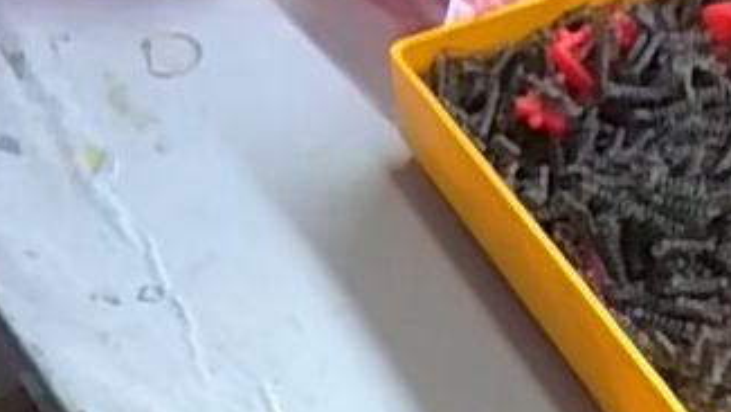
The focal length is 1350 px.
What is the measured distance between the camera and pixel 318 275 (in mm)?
394

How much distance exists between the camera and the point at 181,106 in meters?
0.452

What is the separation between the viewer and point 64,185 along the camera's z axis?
425mm

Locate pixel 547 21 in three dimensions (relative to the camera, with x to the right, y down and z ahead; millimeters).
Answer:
(56, -57, 415)

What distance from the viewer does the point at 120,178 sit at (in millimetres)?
427

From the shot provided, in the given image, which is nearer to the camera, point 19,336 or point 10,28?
point 19,336

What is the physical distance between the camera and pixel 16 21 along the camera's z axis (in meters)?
0.488

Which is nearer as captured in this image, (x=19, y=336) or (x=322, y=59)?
(x=19, y=336)

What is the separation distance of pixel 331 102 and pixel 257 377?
0.118 metres

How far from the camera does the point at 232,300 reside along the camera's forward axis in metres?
0.389

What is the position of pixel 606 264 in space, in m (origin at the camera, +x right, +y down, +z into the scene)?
(0.061, 0.015, 0.343)

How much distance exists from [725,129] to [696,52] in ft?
0.087

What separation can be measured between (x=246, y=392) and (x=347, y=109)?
122 mm

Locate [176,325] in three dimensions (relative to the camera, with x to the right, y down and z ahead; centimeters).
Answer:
(-5.4, 3.4, 38.3)

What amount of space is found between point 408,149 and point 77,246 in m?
0.106

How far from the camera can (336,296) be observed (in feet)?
1.277

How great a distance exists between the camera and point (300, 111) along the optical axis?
44.9cm

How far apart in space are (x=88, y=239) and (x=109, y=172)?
2.9 cm

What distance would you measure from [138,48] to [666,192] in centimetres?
21.3

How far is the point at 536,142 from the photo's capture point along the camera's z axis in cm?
38.1
